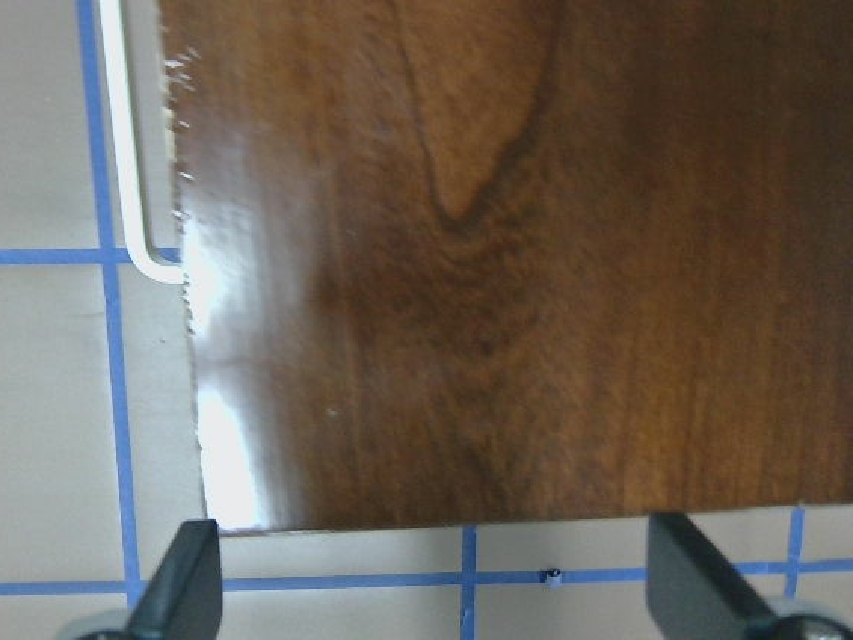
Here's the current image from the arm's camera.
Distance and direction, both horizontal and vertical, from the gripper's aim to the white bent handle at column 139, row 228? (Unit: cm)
Jog 15.3 centimetres left and 5.9 centimetres up.
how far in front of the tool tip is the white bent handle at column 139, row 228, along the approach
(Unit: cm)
Approx. 26.0 centimetres.
